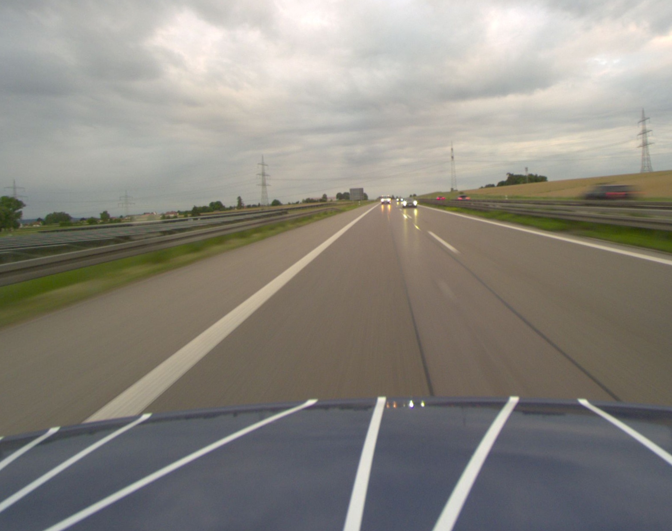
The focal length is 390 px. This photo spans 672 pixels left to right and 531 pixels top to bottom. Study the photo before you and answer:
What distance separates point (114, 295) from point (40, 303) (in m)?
1.15

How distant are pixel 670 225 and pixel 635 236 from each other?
54cm

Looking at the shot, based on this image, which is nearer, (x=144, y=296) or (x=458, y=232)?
(x=144, y=296)

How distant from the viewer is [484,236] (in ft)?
48.7

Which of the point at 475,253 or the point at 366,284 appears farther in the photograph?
the point at 475,253

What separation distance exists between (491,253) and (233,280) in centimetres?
671

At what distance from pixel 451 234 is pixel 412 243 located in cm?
330

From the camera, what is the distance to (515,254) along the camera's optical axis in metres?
10.1

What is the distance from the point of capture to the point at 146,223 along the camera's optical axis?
31.7 feet

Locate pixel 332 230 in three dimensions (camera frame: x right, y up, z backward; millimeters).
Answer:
(-113, 1848, -20478)

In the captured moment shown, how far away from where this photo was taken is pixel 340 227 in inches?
870

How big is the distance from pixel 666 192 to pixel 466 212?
14.1m

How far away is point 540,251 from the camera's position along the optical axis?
1059cm

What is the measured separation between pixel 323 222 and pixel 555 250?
61.7 ft

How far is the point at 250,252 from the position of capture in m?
13.4

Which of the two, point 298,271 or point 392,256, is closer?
point 298,271

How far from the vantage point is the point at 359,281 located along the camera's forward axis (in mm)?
7928

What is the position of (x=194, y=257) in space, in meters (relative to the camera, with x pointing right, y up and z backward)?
(-4.03, 0.30, -12.06)

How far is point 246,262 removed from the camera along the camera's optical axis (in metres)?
11.3

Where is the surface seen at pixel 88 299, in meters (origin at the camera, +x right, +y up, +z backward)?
(-4.28, -0.53, -7.63)

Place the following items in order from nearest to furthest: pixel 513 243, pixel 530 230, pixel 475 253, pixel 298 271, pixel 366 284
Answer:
pixel 366 284 < pixel 298 271 < pixel 475 253 < pixel 513 243 < pixel 530 230

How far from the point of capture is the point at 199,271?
10193mm

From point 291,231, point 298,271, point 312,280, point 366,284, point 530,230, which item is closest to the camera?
point 366,284
